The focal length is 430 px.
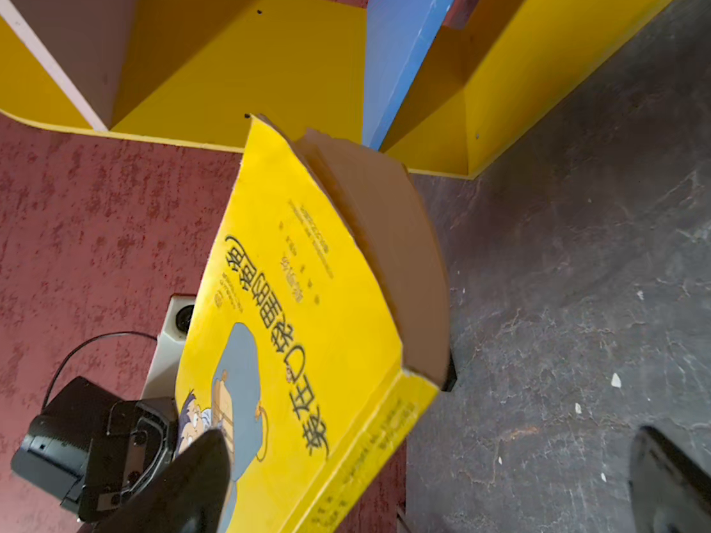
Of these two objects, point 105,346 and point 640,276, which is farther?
point 105,346

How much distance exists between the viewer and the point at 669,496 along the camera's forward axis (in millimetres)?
74

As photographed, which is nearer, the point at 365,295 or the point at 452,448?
the point at 365,295

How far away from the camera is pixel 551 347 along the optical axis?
35.1cm

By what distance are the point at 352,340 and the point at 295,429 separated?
4.6 cm

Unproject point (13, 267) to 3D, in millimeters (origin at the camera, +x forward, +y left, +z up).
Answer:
(753, 513, 6)

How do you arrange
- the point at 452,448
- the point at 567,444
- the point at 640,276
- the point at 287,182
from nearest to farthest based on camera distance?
the point at 287,182, the point at 640,276, the point at 567,444, the point at 452,448

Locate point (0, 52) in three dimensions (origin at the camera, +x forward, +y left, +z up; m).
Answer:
(0.444, 0.332, 0.194)

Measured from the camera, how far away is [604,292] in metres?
0.288

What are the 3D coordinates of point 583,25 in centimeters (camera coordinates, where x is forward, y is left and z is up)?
(29.3, -17.6, 17.5)

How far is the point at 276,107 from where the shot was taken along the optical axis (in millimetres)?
483

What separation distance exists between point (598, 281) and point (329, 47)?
0.393 m

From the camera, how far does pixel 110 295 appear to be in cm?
76.8

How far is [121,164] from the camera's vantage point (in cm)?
79.4

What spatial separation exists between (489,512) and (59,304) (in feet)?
2.248

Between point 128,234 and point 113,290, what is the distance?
0.283 ft

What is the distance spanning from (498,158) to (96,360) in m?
0.669

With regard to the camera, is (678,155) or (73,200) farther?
(73,200)

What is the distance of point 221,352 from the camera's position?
9.56 inches

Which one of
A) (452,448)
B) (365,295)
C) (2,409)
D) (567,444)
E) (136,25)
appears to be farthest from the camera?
(2,409)

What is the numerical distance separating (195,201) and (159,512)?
0.775 m

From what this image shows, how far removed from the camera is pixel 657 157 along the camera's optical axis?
239 mm

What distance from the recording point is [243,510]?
201mm
